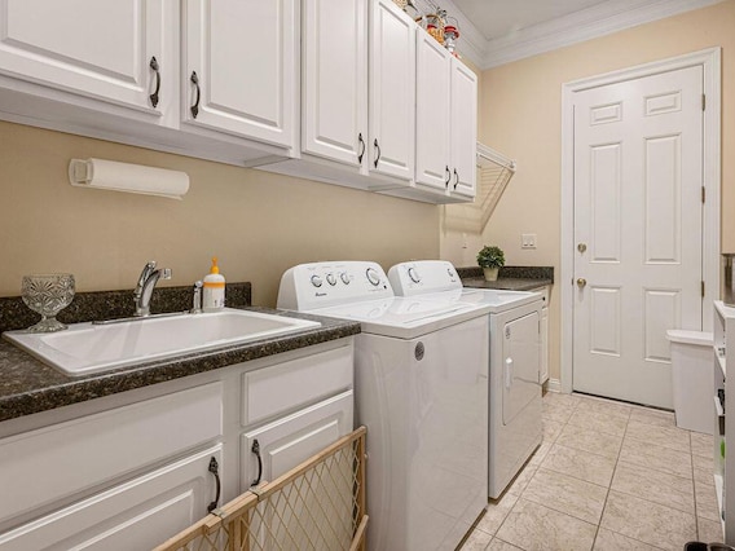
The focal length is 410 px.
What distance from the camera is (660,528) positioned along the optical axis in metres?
1.68

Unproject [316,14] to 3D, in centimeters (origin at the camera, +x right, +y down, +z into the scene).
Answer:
(-19, -100, 158)

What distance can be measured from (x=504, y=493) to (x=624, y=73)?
3.01 metres

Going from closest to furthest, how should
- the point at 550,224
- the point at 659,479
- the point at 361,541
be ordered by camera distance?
the point at 361,541 → the point at 659,479 → the point at 550,224

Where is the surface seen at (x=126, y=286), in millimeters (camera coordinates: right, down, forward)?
(-802, 37, 1378)

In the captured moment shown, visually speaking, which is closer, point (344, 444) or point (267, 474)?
point (267, 474)

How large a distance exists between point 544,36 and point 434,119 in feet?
5.94

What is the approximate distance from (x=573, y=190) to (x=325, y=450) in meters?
2.94

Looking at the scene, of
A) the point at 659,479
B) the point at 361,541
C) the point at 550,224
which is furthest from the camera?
the point at 550,224

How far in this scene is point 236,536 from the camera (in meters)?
0.94

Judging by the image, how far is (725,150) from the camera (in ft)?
8.70

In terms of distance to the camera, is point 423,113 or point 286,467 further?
point 423,113

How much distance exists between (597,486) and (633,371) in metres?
1.39

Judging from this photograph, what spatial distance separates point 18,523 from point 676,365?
3.28m

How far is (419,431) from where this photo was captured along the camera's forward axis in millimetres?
1331

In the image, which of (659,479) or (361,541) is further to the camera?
(659,479)

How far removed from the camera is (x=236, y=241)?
170cm

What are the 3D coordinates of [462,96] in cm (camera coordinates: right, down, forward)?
(59, -112, 257)

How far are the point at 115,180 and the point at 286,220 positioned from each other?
0.76m

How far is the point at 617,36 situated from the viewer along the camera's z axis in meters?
3.05

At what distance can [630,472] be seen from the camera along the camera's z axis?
2.10 meters

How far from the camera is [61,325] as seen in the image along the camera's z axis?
113 centimetres

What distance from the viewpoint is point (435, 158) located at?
2.33m
